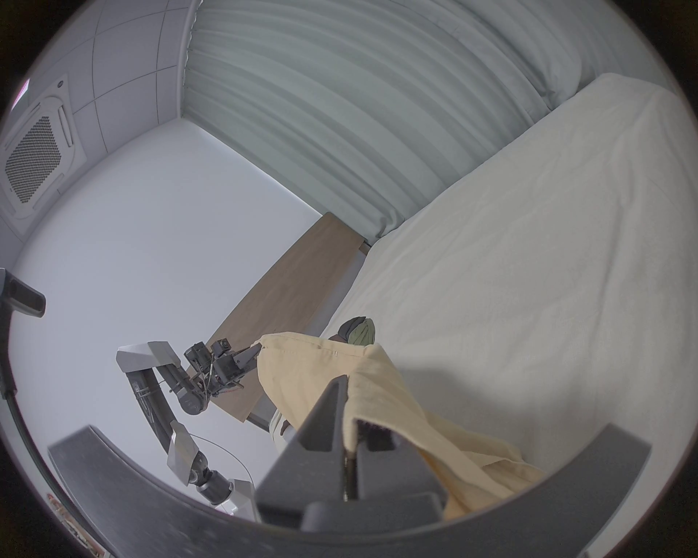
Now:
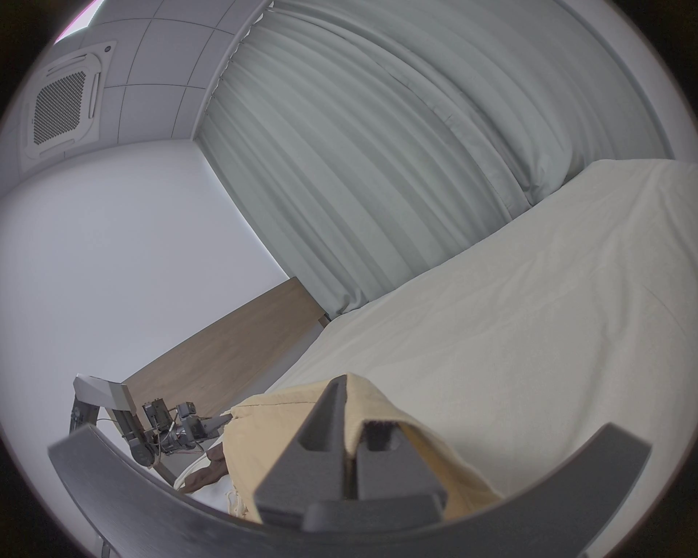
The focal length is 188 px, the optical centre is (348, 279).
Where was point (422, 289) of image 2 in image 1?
[460, 195]
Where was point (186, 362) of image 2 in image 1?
[253, 312]
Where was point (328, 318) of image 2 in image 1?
[368, 244]
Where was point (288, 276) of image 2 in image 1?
[321, 213]
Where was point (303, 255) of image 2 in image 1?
[332, 188]
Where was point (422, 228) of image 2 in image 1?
[449, 138]
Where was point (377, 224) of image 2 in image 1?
[403, 141]
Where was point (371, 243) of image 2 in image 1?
[399, 161]
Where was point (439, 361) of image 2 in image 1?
[496, 242]
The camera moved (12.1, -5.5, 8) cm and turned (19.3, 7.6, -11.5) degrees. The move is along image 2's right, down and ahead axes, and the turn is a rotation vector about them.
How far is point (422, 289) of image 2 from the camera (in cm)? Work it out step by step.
In image 1: (460, 195)
Lens distortion: too large to triangulate
Estimated depth ≈ 80.9 cm
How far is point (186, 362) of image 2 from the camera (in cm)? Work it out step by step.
In image 1: (253, 312)
Lens distortion: too large to triangulate
Estimated depth ≈ 73.7 cm
